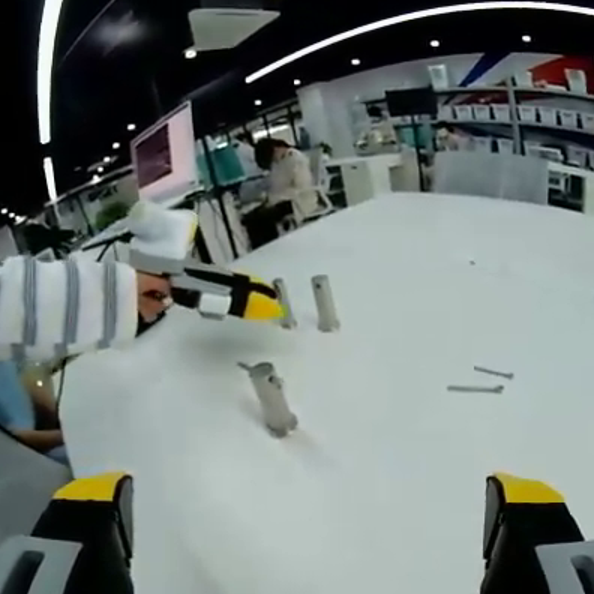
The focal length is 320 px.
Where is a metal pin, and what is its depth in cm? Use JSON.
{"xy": [320, 282], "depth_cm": 33.9}
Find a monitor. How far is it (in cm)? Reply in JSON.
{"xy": [164, 150], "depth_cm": 70.1}
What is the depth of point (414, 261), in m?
0.486
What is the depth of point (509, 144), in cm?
326.4
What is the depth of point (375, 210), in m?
0.838
